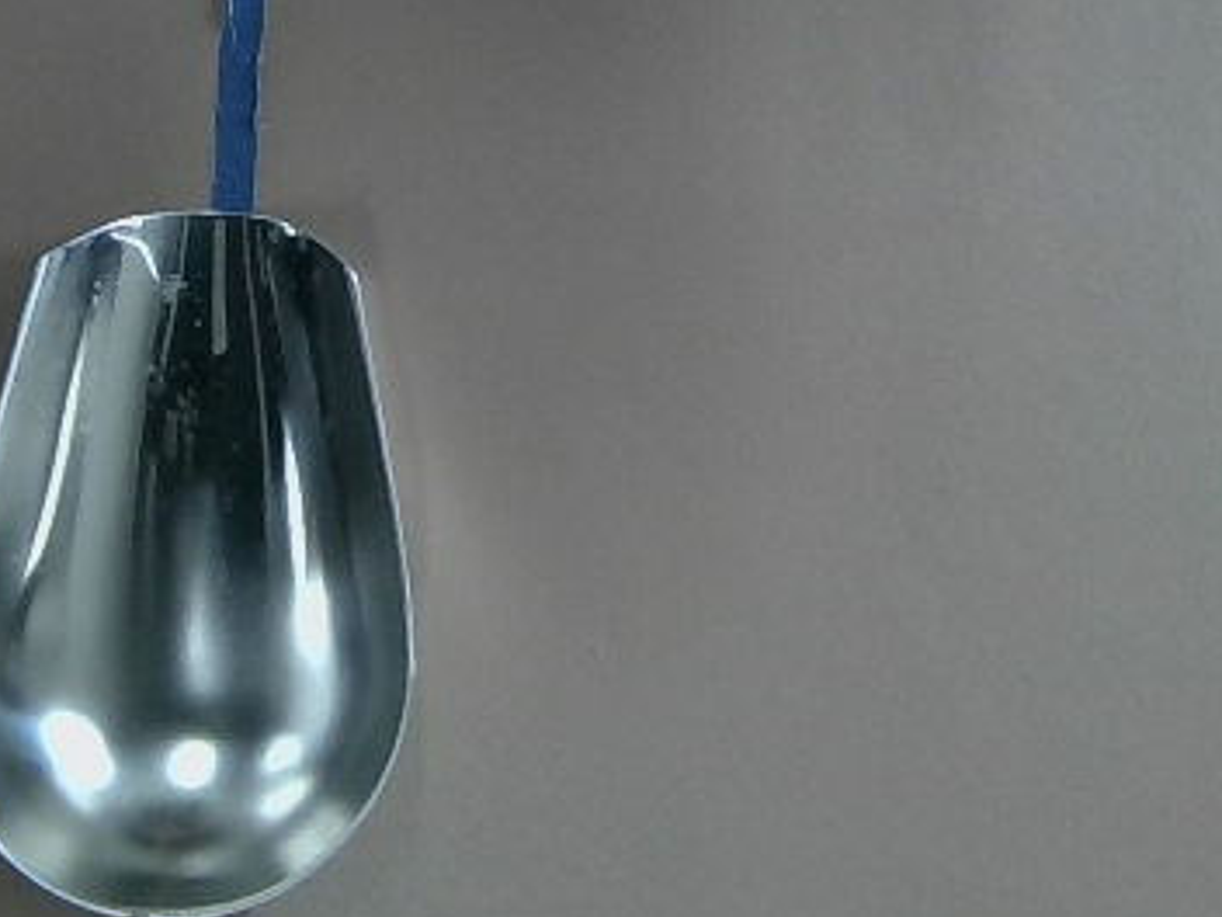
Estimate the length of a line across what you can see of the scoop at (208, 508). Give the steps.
True size ≈ 15.0 cm
Opposite edges: (123, 916), (270, 219)
Size in pixels = √((270 − 123)² + (916 − 219)²) = 712 px
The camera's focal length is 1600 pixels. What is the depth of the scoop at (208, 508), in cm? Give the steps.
Depth = focal length × true size / size in pixels = 1600 × 15.0 / 712 = 33.7 cm
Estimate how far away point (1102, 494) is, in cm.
37.2
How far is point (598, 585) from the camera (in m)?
0.372
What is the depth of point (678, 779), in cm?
37.1
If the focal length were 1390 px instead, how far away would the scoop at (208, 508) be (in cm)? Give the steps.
Depth = focal length × true size / size in pixels = 1390 × 15.0 / 712 = 29.3 cm
